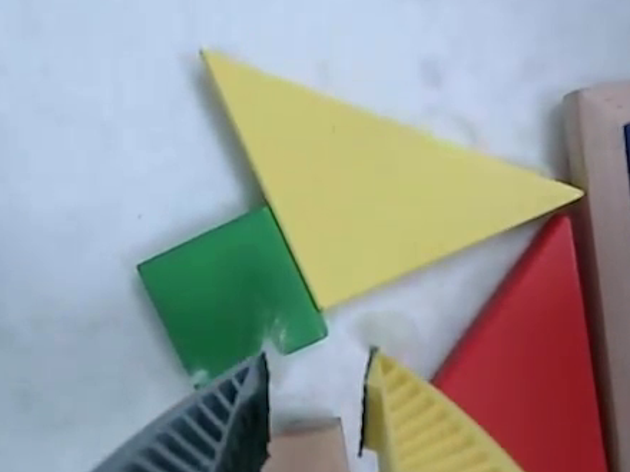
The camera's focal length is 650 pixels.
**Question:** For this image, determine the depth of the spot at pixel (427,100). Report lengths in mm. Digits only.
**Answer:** 164

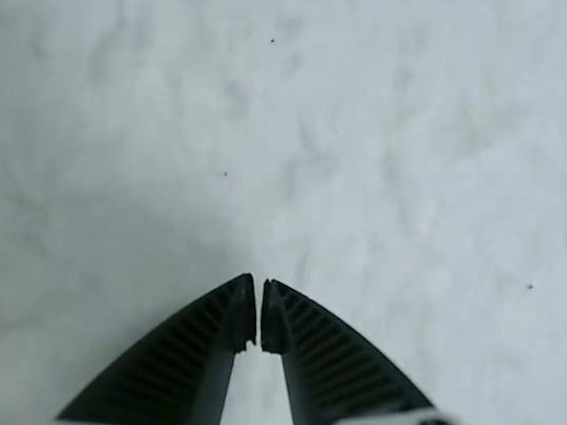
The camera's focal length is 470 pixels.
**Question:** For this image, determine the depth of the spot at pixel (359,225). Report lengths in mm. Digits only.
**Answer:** 143

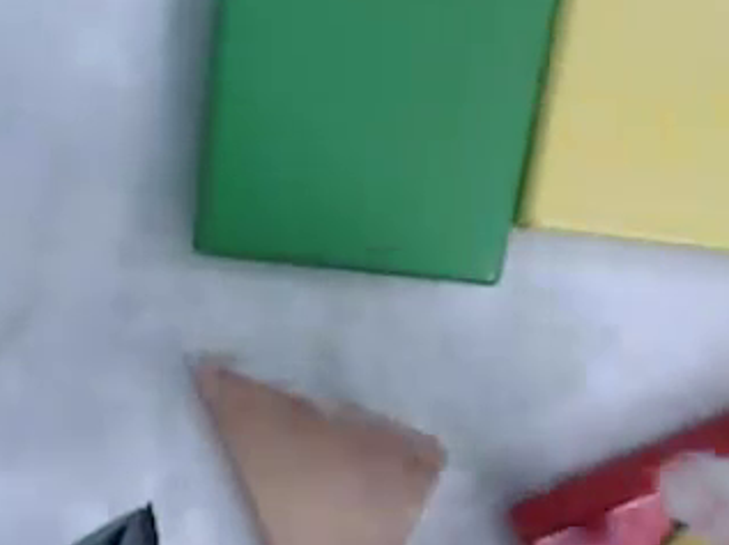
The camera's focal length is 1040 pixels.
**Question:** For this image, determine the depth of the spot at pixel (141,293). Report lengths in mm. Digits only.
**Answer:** 127

